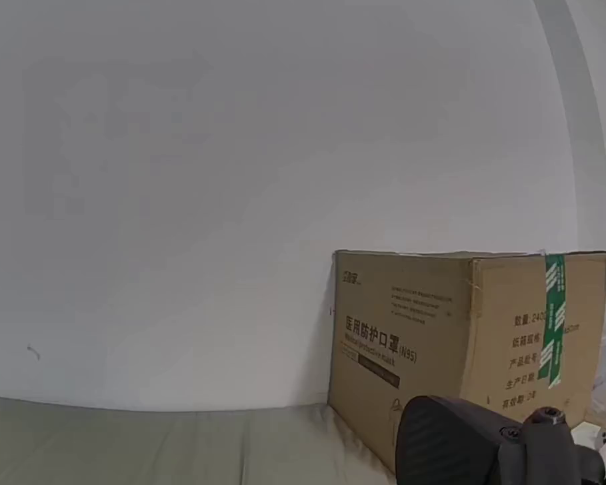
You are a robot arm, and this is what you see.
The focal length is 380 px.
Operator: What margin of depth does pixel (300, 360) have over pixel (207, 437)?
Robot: 27 cm, approximately.
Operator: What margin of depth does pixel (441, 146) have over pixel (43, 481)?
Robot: 77 cm, approximately.
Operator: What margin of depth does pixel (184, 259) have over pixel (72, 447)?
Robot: 34 cm, approximately.
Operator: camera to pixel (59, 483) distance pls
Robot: 55 cm or so.
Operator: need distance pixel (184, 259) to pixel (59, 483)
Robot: Around 68 cm, point to point.
